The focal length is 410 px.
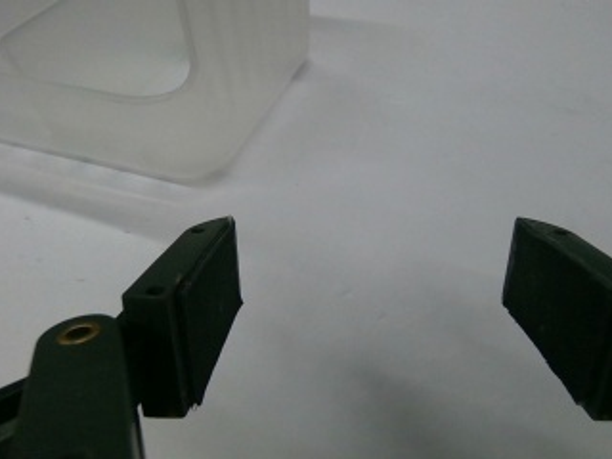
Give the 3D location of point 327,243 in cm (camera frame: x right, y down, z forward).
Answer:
(0.9, 0.6, 17.0)

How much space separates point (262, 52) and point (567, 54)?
0.179 metres

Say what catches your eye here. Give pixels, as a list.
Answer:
- clear plastic container [218, 94]

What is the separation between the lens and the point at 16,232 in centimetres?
19.6

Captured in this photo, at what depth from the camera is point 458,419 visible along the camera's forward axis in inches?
4.85

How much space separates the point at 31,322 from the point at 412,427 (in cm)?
14.6

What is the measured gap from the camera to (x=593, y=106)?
7.99 inches

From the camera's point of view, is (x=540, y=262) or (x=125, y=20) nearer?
(x=540, y=262)

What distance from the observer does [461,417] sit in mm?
123

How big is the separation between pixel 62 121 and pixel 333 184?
0.123 metres

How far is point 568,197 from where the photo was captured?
6.66 inches

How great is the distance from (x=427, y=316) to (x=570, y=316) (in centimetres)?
7.2

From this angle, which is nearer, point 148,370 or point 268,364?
point 148,370

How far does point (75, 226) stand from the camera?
0.194 m

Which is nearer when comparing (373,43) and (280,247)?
(280,247)

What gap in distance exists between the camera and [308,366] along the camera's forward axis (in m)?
0.140

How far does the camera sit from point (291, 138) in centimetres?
21.4

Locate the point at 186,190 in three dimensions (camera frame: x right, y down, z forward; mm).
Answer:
(-56, -19, 200)
